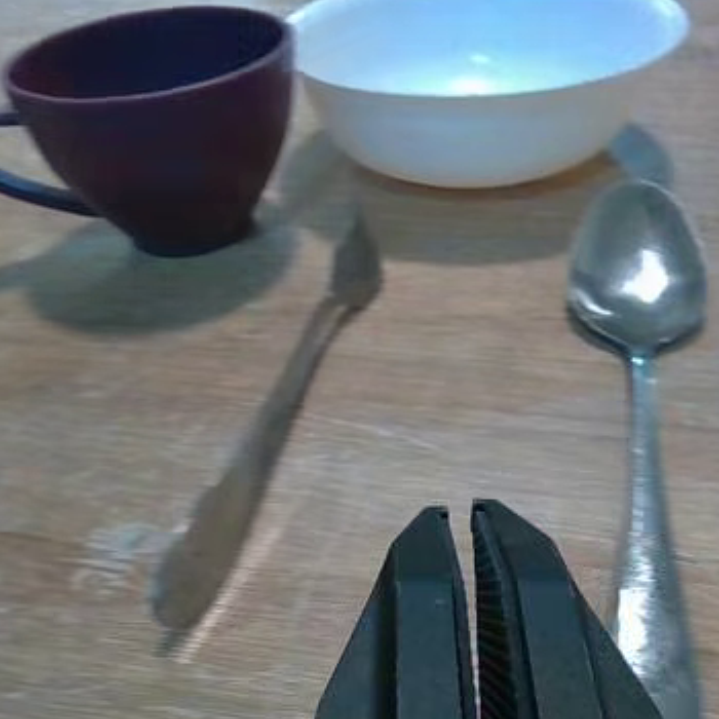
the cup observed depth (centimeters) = 24.8
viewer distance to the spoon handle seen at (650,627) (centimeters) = 17.1
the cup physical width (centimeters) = 9.6
